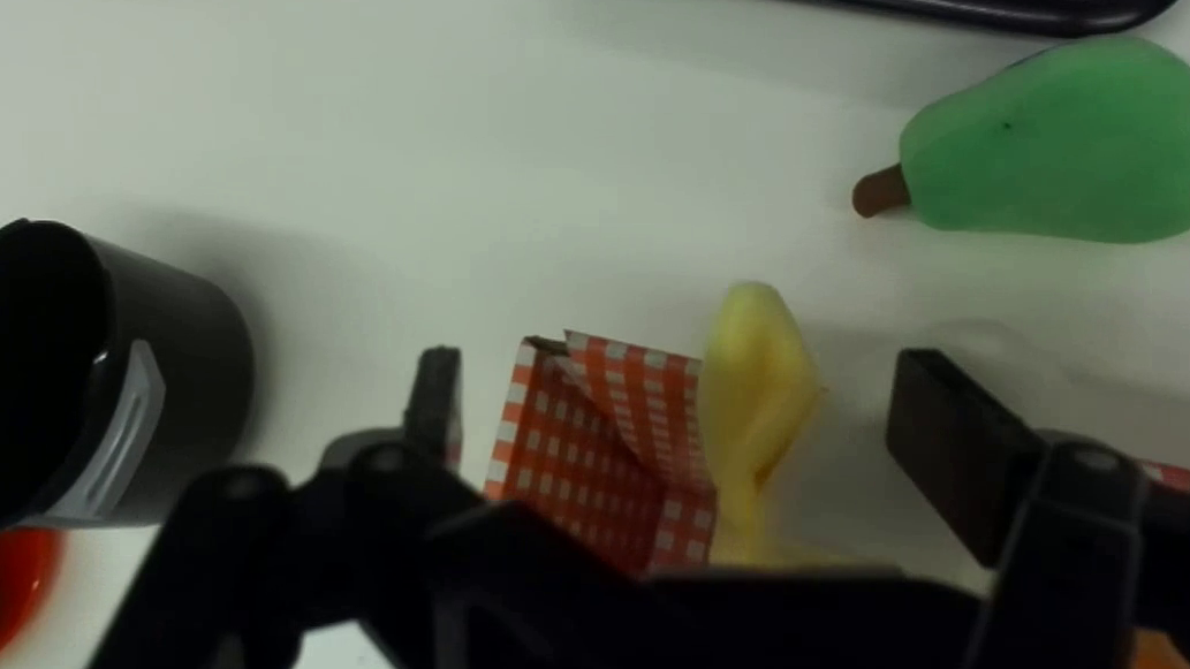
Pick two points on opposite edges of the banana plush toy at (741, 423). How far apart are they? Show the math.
Physical size ≈ 2.3 cm
Opposite edges: (697, 415), (799, 435)
Size in pixels = √((799 − 697)² + (435 − 415)²) = 104 px
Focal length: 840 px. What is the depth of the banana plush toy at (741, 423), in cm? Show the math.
Distance from the camera = focal length × physical size / size in pixels = 840 × 2.3 / 104 = 18.6 cm
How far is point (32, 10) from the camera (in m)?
0.49
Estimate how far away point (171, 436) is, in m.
0.29
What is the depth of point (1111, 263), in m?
0.28
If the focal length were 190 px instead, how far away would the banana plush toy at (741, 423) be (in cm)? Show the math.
Distance from the camera = focal length × physical size / size in pixels = 190 × 2.3 / 104 = 4.2 cm
